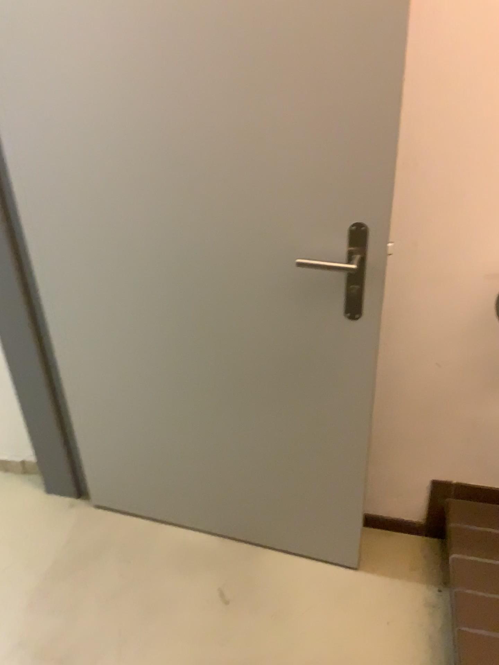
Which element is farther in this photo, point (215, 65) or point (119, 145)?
point (119, 145)

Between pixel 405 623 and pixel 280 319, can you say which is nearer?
pixel 280 319

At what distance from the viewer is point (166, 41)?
110 centimetres

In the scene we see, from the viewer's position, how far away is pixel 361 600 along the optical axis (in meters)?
1.60

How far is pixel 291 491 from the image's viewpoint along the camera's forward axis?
1624 mm

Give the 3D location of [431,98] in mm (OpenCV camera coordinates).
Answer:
(385, -477, 1172)

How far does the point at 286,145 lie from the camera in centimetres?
113

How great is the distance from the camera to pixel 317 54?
104 centimetres

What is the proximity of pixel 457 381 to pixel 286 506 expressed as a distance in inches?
24.2

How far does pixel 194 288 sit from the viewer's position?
1.38 m

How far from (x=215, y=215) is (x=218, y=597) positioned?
111cm

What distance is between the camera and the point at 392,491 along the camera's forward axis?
1744 mm

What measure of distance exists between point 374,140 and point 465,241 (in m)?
0.39

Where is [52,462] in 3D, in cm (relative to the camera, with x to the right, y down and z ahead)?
(-67, 47, 191)

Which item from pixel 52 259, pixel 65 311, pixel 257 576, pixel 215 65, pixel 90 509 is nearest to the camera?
pixel 215 65

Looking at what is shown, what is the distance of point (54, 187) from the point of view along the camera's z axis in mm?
1368

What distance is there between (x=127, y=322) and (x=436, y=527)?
1.15 metres

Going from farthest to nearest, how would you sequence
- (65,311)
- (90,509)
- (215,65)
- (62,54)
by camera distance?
(90,509), (65,311), (62,54), (215,65)

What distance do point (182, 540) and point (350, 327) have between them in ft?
3.19

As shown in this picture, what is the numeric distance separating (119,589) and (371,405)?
3.07 ft

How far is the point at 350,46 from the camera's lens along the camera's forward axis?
1017 mm

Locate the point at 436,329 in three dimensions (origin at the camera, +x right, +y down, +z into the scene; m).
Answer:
(0.48, 0.01, 1.43)
